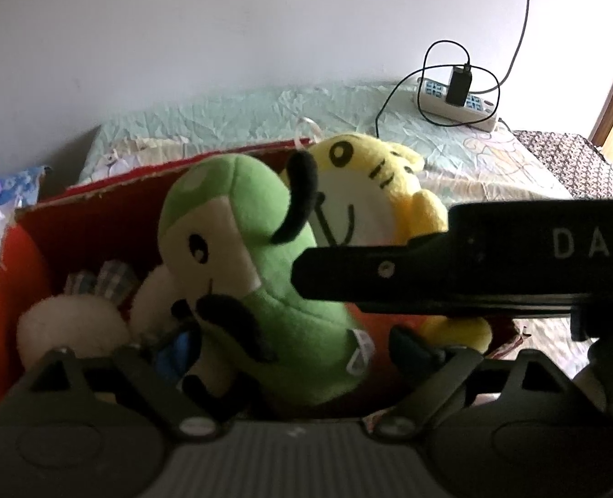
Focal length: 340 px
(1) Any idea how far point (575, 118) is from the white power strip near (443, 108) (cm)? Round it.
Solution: 88 centimetres.
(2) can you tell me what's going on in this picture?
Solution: a black gripper is positioned over an open red box full of plush toys, with a cloth-covered surface and a plain wall behind it.
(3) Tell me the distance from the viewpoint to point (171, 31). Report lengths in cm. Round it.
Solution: 44 centimetres.
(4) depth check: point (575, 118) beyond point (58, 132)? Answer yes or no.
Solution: Yes.
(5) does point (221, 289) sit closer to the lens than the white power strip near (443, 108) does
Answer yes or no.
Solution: Yes.
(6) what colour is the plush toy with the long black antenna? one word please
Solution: green
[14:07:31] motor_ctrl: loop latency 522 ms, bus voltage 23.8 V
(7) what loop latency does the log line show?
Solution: 522 ms
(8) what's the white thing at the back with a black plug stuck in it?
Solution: it's a power strip with a black adapter plugged in.
